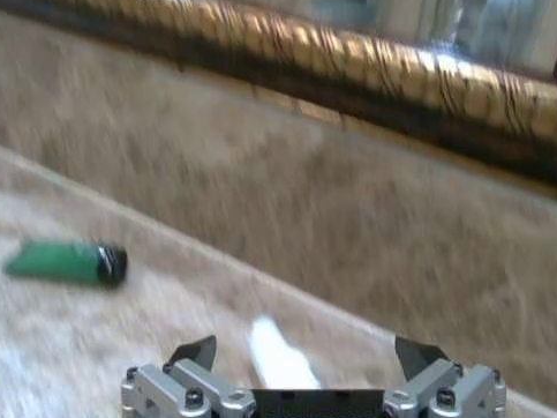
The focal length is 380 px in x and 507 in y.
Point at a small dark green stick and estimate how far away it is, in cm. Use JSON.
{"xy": [65, 265], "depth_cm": 31.8}
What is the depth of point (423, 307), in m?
0.306
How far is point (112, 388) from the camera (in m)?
0.260
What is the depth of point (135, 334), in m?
0.296
